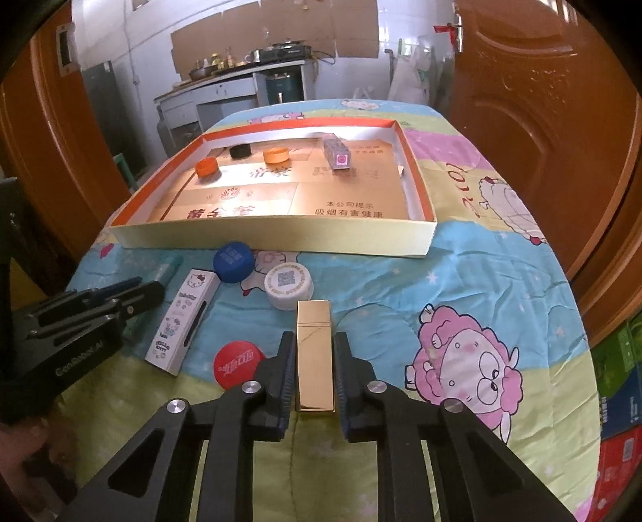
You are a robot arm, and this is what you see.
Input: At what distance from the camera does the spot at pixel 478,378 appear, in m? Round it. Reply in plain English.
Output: Roughly 0.11 metres from the viewpoint.
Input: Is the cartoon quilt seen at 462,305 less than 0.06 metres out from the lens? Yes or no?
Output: No.
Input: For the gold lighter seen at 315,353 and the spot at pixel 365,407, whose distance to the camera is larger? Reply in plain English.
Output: It's the gold lighter seen at 315,353.
